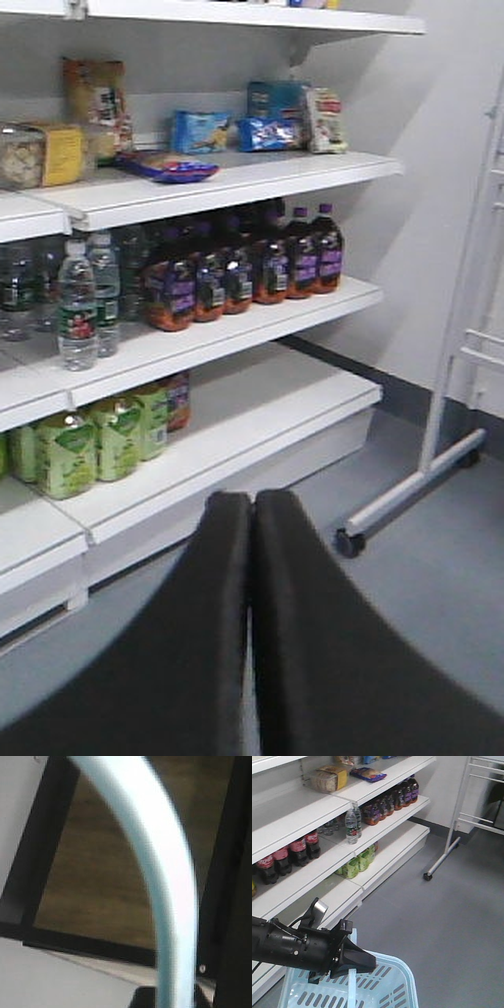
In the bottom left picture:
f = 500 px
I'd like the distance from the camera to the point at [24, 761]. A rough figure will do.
Roughly 138 centimeters.
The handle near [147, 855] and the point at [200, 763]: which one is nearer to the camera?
The handle near [147, 855].
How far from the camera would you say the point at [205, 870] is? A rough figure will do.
Roughly 117 centimeters.
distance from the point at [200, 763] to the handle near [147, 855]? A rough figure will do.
Roughly 125 centimeters.
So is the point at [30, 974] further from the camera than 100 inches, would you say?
No.
